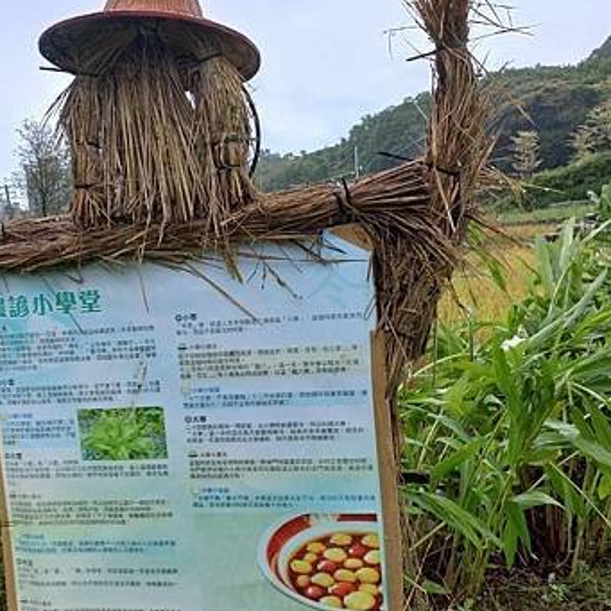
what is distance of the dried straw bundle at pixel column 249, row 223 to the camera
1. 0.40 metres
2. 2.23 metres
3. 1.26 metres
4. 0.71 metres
3
